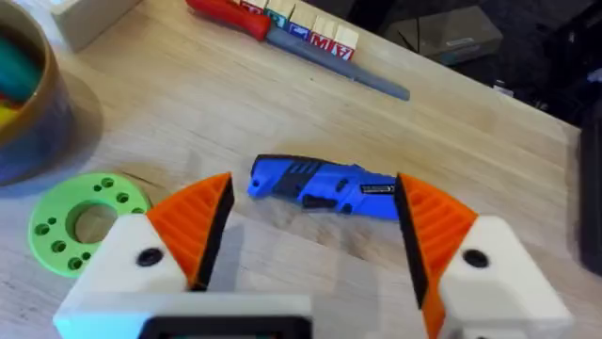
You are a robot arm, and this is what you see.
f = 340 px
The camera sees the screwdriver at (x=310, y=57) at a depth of 43.8 cm.
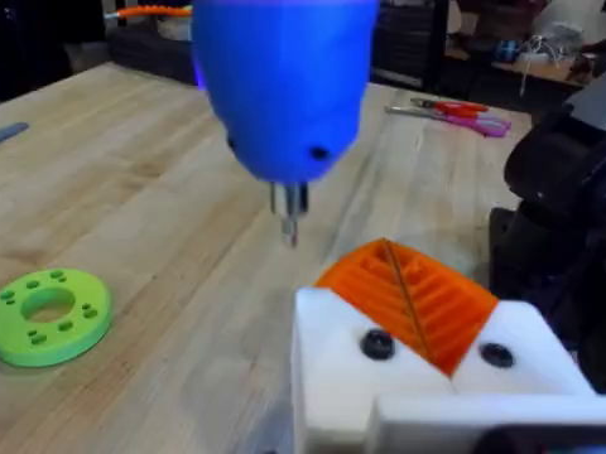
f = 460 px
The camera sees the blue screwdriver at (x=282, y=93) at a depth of 10.5 cm.
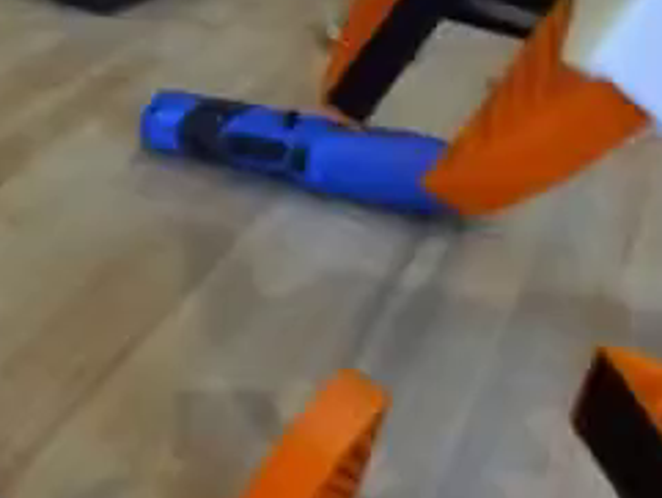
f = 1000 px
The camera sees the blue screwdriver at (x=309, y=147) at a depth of 60.0 cm.
